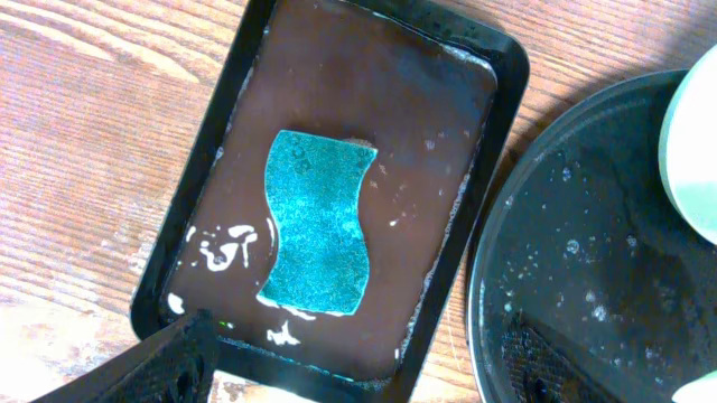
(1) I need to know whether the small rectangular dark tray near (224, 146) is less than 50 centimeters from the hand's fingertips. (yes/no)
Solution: Yes
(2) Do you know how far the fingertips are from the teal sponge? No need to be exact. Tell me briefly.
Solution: The teal sponge is 17 centimeters away.
